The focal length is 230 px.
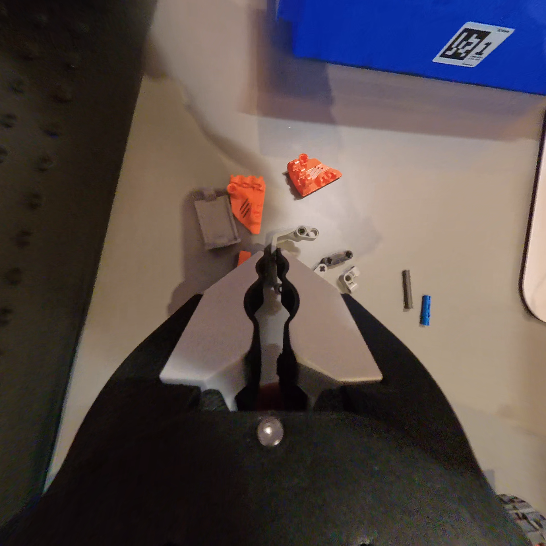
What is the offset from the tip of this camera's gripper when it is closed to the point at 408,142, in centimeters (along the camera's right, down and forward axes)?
(11.7, -9.8, 4.6)

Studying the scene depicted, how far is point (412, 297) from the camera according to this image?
186 millimetres

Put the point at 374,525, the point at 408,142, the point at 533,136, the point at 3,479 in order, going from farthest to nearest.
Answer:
1. the point at 533,136
2. the point at 408,142
3. the point at 3,479
4. the point at 374,525

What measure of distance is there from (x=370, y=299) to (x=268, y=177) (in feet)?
0.41

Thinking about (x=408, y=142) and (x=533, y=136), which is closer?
(x=408, y=142)

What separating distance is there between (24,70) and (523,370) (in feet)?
1.37

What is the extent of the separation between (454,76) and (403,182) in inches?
4.39

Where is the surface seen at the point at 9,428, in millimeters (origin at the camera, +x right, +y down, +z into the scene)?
(-139, 82, 120)

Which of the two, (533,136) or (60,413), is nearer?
(60,413)

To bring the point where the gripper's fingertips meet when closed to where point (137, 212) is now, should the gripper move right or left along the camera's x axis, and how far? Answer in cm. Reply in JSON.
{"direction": "left", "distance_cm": 9.4}

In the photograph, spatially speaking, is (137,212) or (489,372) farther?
(489,372)

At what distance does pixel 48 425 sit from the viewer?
0.434ft

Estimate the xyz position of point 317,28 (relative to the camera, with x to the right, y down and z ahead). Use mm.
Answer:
(32, -174, 162)

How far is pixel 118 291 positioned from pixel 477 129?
0.33 meters

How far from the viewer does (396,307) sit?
18.3 cm

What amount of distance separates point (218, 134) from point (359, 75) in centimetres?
13.4

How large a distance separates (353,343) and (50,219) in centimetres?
17.3

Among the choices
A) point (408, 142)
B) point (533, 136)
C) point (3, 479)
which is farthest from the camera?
point (533, 136)

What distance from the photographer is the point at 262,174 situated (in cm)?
17.5

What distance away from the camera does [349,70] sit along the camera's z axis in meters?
0.20

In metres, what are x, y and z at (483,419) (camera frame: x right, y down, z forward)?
(0.171, 0.119, 0.186)

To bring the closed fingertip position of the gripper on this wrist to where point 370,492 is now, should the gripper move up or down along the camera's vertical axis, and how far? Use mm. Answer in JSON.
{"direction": "down", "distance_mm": 54}

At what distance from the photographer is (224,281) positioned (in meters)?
0.10

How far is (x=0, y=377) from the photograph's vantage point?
12.0cm

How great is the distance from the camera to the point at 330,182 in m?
0.18

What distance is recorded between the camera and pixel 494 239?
203 millimetres

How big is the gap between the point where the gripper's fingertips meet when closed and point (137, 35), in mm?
175
